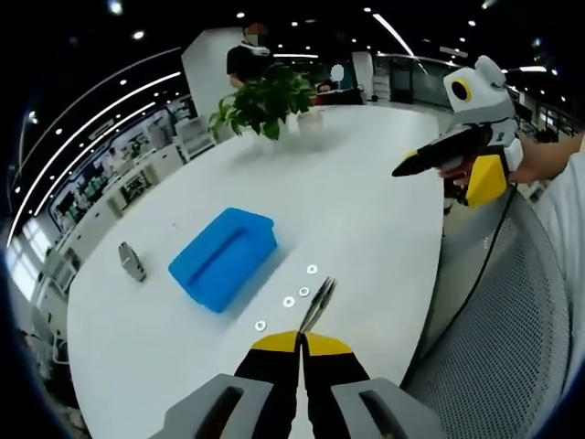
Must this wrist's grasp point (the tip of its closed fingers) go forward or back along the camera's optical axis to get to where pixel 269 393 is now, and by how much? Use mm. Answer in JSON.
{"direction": "back", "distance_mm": 68}

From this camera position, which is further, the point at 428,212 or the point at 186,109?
the point at 186,109

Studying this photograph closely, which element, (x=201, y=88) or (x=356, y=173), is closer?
(x=356, y=173)

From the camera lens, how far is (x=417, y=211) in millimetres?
333

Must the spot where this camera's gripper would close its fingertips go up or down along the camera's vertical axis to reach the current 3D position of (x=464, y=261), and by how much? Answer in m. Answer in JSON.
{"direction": "up", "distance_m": 0.024}

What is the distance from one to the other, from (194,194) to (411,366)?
698mm

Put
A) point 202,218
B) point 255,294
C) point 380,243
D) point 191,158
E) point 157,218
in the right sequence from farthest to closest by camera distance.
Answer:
point 191,158 → point 157,218 → point 202,218 → point 380,243 → point 255,294

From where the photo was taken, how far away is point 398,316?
8.25 inches

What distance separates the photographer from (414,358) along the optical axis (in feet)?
0.578

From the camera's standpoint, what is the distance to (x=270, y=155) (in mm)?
653

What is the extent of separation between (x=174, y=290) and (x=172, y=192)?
0.520 meters

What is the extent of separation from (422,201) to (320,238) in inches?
9.42

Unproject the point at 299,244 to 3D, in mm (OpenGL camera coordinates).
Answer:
(-7, -12, -326)

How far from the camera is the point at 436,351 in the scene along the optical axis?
0.163 metres

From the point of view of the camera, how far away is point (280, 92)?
1.540ft

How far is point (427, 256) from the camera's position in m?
0.260

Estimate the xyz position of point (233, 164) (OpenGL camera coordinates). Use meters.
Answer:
(-0.267, 0.280, -0.665)

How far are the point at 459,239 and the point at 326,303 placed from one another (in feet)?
0.781

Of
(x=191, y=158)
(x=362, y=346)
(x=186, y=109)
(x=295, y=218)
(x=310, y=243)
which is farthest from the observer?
(x=186, y=109)

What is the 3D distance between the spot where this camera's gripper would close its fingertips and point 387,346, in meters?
0.139

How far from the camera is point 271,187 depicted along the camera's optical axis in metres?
0.476

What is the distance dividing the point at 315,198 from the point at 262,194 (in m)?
0.140

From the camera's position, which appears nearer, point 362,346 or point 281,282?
point 362,346

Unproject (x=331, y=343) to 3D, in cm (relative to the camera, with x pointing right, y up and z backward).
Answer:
(1.4, -5.4, -8.7)

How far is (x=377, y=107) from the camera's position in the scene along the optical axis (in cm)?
117.2

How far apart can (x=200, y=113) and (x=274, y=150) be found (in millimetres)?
3252

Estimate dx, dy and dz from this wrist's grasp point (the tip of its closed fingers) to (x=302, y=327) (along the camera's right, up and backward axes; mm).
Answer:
(-5, -55, -108)
